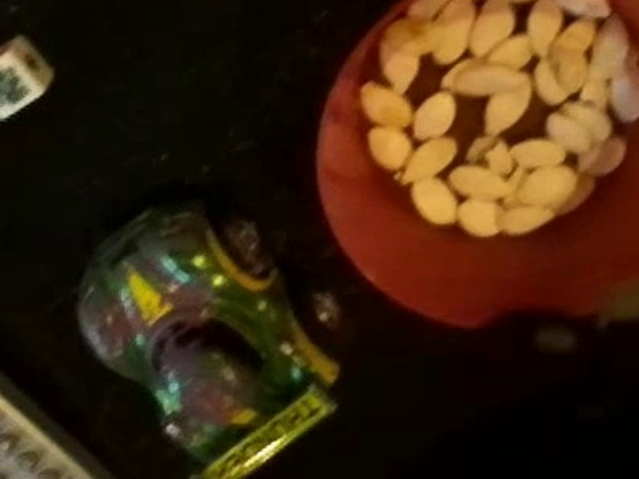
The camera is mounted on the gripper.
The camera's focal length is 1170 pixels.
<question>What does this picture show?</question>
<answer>A blurry view of a dark surface with a red bowl of pale seeds, a shiny multicoloured object with yellow markings, and parts of two whitish items at the left edge.</answer>
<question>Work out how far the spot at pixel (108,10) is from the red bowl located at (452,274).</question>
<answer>133 millimeters</answer>
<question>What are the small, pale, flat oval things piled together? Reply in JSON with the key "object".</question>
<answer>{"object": "seeds"}</answer>
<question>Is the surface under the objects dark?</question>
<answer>Yes, it's black or nearly so.</answer>
